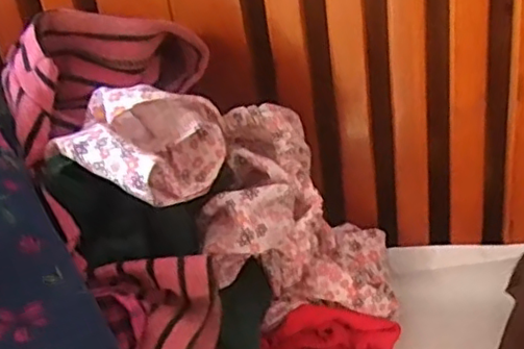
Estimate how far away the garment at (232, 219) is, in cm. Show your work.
Edges: (102, 87), (384, 317)
Physical size ≈ 25.2 cm
Size in pixels = √((384 − 102)² + (317 − 87)²) = 364 px
Focal length ≈ 650 px
Depth = focal length × physical size ÷ size in pixels = 650 × 25.2 ÷ 364 = 45.0 cm
